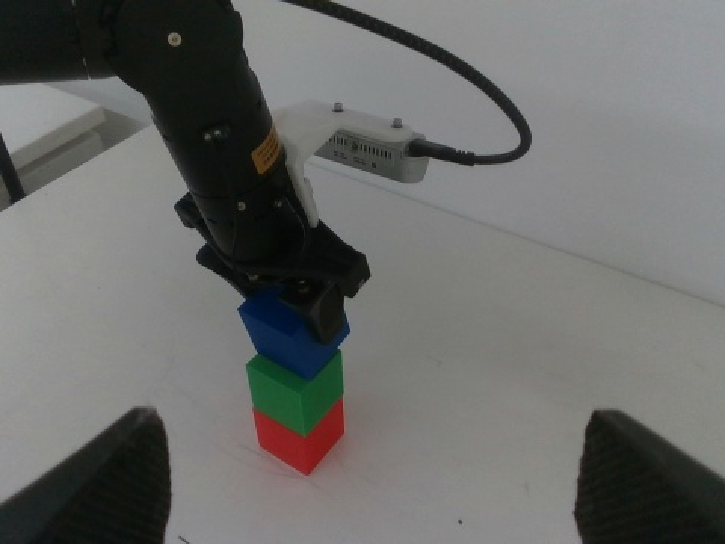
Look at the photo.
* **the spot at pixel [552, 284] distance to camera:** 69 cm.
* **the spot at pixel [710, 339] depth estimate:** 64 cm.
* **depth reading for the spot at pixel [546, 115]:** 66 cm.
* **line length the spot at pixel [542, 484] to the spot at pixel [115, 213]:** 54 cm.
* **the spot at pixel [710, 339] to the spot at pixel [618, 357] dist:** 9 cm.
* **the spot at pixel [183, 139] range from camera:** 31 cm.
